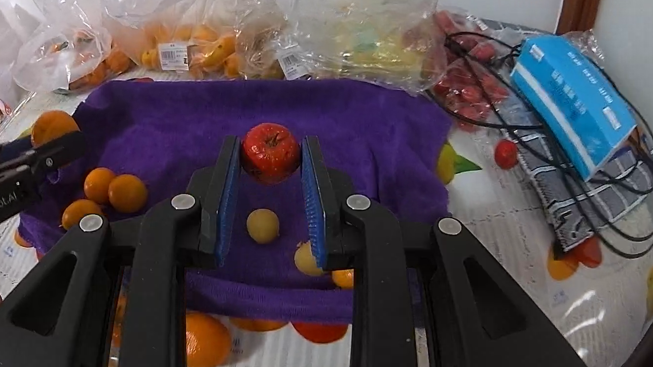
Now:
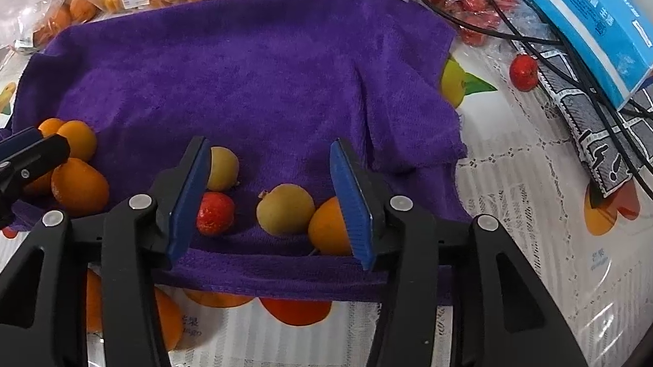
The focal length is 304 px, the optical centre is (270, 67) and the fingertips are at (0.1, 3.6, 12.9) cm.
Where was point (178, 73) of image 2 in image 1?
[219, 140]
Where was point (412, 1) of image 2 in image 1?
[420, 96]
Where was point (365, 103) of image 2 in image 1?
[378, 179]
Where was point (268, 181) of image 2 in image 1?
[302, 235]
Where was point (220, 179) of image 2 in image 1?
[266, 233]
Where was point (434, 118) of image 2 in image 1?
[429, 195]
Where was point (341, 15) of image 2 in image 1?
[360, 103]
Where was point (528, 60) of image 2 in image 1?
[510, 144]
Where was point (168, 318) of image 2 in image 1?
[217, 339]
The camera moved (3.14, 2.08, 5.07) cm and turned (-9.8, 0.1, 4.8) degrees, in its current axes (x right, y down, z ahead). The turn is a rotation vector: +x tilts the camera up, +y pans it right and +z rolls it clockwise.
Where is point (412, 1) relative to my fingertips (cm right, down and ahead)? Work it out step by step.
In image 1: (420, 96)
Lens distortion: too large to triangulate
Depth by eye ≈ 21.9 cm
Right of the camera ≈ 11.3 cm
Down from the camera ≈ -5.3 cm
From the fingertips = (right, down, depth) − fingertips = (11.3, -5.3, 21.9) − (0.1, 3.6, 12.9) = (11.2, -8.9, 9.0) cm
Between the fingers? no
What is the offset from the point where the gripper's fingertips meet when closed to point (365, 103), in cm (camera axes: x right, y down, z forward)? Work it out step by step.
In image 1: (378, 179)
Lens distortion: too large to triangulate
Depth by eye ≈ 18.5 cm
Right of the camera ≈ 6.0 cm
Down from the camera ≈ 2.3 cm
From the fingertips = (right, down, depth) − fingertips = (6.0, 2.3, 18.5) − (0.1, 3.6, 12.9) = (5.9, -1.3, 5.6) cm
Between the fingers? no
